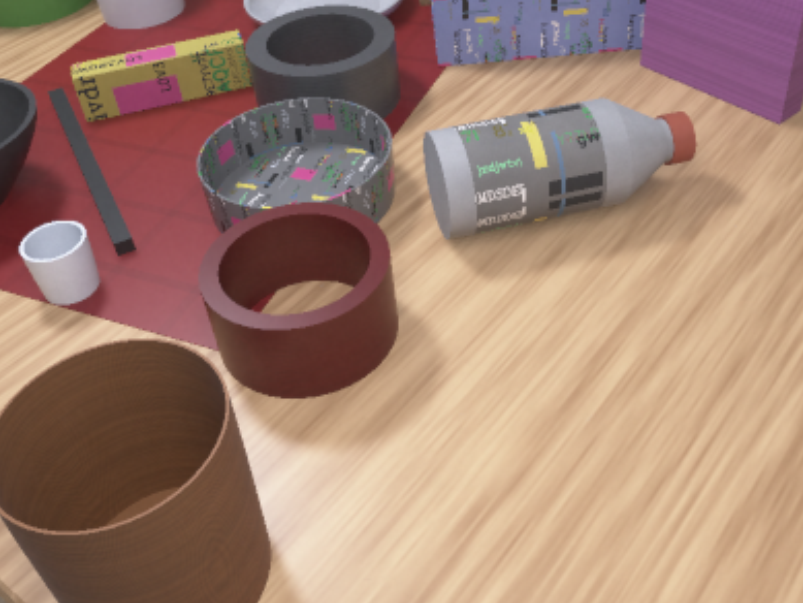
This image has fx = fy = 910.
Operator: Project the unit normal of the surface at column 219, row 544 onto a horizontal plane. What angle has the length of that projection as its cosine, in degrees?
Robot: approximately 1 degree
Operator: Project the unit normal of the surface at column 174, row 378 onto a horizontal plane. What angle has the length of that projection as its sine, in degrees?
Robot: approximately 90 degrees
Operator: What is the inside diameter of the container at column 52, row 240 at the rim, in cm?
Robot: approximately 3.2 cm
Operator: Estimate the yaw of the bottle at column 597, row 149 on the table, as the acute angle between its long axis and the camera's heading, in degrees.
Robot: approximately 82 degrees
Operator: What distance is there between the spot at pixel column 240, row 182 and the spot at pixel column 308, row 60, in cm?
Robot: approximately 14.1 cm
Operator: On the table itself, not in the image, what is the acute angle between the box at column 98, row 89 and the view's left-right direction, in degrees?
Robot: approximately 17 degrees
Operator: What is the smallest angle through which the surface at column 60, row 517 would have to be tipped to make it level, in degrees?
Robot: approximately 89 degrees
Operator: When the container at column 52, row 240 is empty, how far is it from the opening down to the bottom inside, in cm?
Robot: approximately 3.0 cm
